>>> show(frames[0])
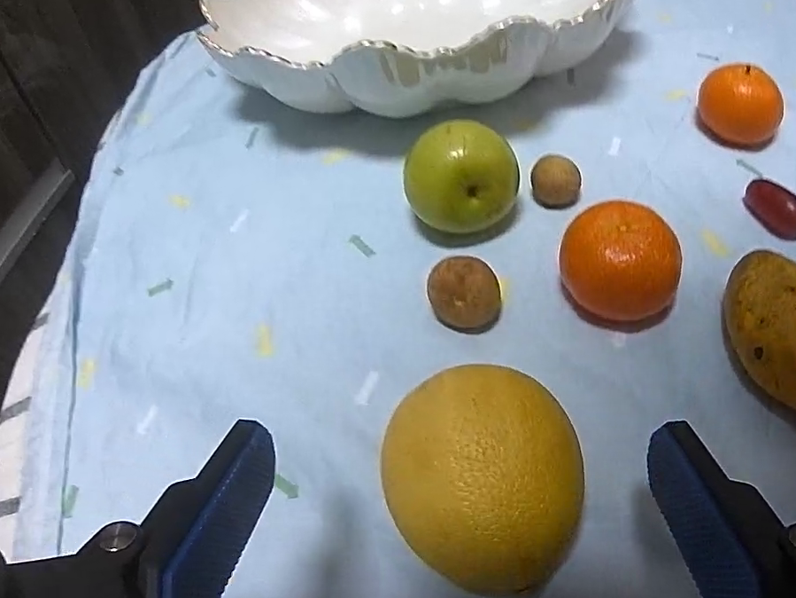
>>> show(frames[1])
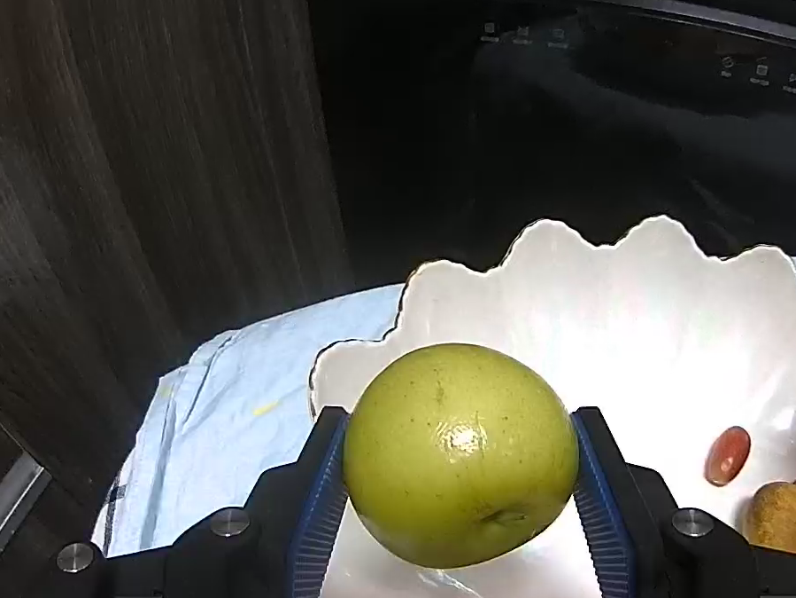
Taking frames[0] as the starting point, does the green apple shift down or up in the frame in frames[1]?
down
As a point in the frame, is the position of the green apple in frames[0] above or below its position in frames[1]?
above
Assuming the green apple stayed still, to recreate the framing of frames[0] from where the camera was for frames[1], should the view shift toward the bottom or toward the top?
toward the bottom
